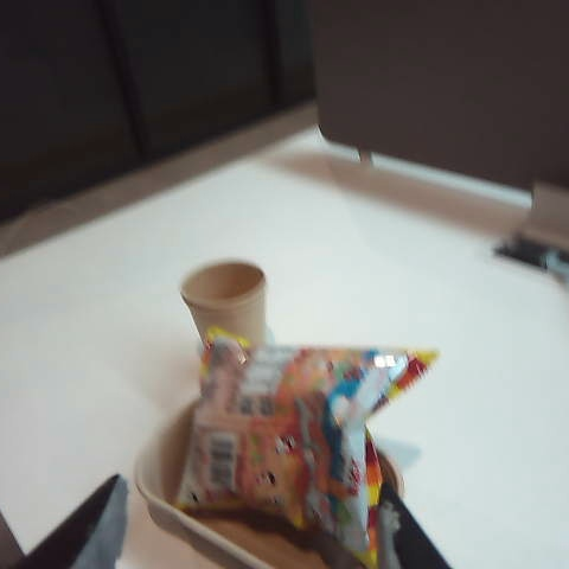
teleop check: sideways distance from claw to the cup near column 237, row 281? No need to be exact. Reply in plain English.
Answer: 6 cm left, roughly.
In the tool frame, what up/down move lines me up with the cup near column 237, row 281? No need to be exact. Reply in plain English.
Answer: It's 19 cm down in the gripper's frame.
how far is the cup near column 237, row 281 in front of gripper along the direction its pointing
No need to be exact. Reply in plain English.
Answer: That'd be 38 cm.
